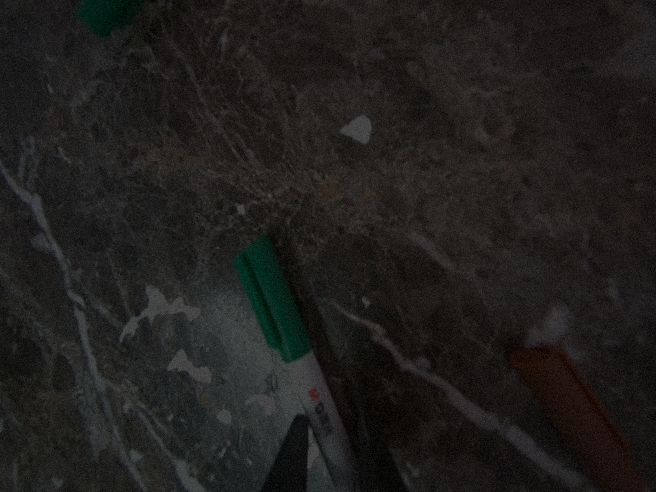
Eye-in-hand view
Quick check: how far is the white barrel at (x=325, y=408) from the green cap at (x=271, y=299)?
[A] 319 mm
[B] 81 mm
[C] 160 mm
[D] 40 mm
D
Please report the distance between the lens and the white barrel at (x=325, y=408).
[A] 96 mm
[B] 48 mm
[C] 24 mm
A
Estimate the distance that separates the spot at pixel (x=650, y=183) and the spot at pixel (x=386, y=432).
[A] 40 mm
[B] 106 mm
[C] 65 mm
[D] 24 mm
B
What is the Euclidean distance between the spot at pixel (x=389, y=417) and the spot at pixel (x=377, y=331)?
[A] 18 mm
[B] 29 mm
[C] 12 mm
B
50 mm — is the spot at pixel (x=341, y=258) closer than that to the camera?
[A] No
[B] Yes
A
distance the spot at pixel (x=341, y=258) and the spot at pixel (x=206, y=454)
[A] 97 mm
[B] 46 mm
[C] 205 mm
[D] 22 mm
A
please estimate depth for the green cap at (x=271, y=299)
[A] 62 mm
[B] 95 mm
B
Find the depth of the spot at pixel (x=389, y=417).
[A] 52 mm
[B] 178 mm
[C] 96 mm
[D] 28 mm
C
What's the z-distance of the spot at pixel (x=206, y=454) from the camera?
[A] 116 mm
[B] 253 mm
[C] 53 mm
A
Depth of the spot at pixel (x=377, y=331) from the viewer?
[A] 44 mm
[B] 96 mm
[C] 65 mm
B
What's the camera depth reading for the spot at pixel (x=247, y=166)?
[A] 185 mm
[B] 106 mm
B
